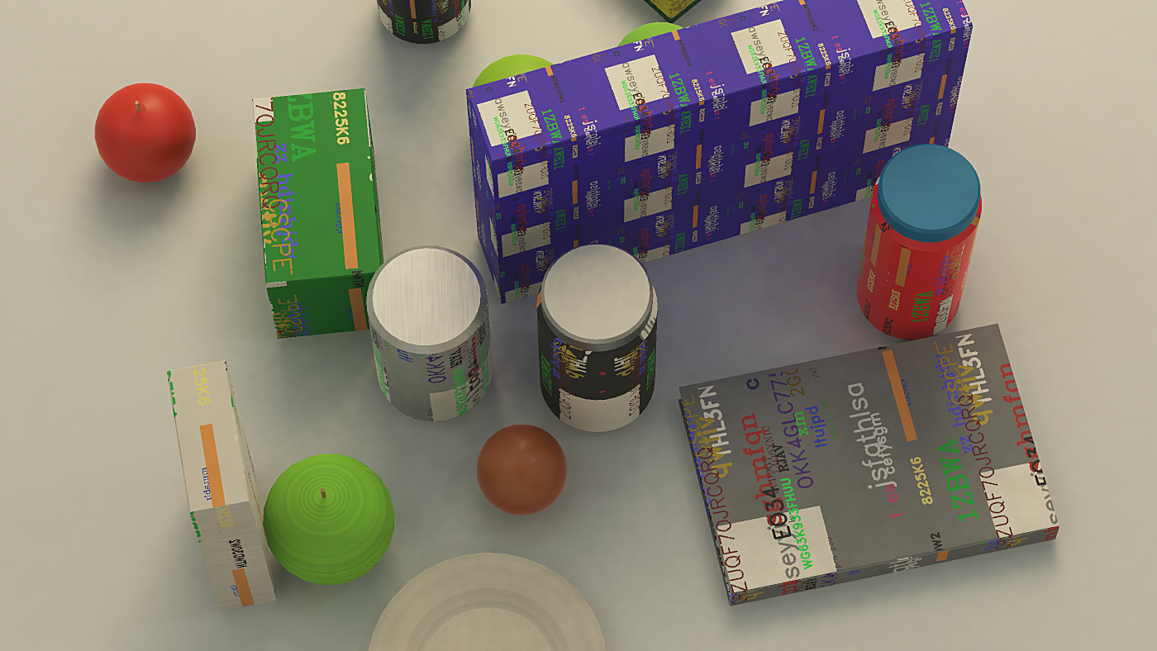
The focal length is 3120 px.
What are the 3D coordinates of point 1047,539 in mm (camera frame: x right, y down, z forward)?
(293, 134, 1949)

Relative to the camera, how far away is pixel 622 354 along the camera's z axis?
1.881 meters

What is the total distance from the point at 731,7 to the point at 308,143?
323 mm

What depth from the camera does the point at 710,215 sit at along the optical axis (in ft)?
6.573

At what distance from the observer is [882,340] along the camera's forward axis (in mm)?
2010

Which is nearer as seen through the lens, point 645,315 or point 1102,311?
point 645,315

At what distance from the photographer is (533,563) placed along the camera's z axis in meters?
1.931

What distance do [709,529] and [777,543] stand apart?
0.160ft

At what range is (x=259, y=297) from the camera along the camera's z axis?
6.650 feet

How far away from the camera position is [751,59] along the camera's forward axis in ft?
6.157

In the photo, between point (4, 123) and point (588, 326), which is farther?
point (4, 123)

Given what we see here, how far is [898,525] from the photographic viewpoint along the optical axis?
1.933 m

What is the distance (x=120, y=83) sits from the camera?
6.877ft

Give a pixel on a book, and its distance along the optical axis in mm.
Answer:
[866, 464], 1951 mm

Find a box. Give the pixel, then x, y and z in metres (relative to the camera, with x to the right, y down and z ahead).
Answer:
(221,485), at (-0.206, 0.092, 1.795)

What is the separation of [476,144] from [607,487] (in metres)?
0.237

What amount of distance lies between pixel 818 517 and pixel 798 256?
0.632 ft

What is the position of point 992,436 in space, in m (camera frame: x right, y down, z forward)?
(0.260, 0.070, 1.959)
